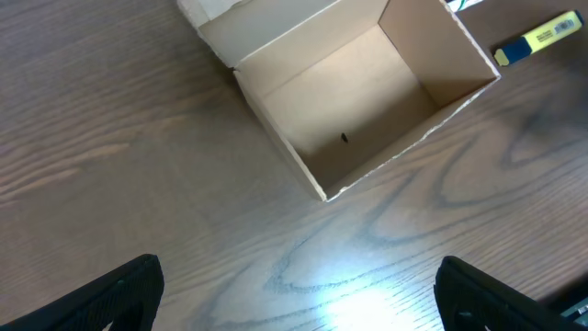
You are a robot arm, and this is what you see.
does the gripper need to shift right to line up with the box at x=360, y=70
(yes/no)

Yes.

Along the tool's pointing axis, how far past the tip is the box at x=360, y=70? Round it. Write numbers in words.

Twelve inches.

